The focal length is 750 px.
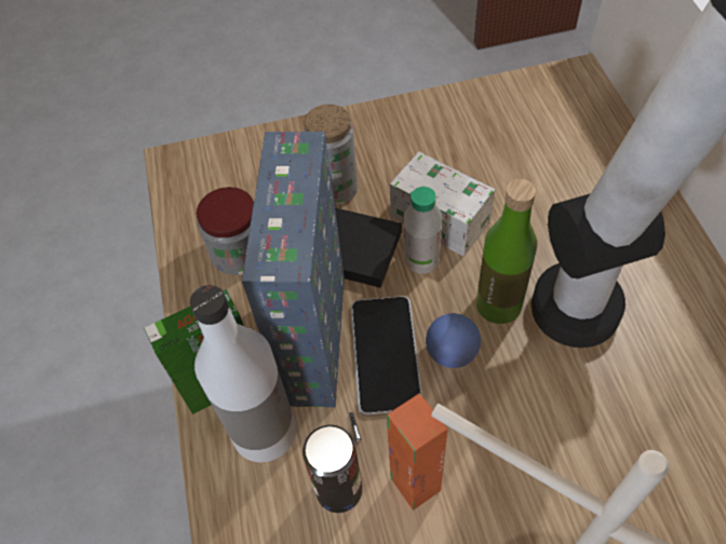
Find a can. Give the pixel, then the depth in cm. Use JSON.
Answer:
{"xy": [333, 467], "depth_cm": 72.9}

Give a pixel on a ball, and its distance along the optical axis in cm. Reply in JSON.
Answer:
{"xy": [453, 340], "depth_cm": 87.8}

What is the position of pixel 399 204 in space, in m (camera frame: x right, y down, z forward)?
(0.049, -0.092, 1.021)

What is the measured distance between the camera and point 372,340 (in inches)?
37.21

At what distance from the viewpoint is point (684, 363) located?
0.915 m

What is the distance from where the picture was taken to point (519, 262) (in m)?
0.842

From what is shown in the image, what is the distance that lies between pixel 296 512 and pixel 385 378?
0.613ft

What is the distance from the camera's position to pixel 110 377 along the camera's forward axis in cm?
169.6

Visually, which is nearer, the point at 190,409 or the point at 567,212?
the point at 567,212

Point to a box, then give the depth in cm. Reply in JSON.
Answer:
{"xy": [453, 201], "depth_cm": 97.7}

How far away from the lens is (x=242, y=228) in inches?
37.21

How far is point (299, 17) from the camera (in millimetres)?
2347

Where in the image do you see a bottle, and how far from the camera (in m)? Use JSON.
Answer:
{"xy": [241, 380], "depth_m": 0.711}

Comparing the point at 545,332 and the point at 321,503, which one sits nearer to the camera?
the point at 321,503

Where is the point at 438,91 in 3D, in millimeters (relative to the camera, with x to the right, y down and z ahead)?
(119, -287, 1193)

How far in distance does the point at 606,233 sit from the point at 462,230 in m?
0.242

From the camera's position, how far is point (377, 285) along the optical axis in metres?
0.993

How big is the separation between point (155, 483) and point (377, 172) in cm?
86.1

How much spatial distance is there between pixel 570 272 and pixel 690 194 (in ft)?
1.076

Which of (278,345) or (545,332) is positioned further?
(545,332)

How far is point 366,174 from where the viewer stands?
3.629ft
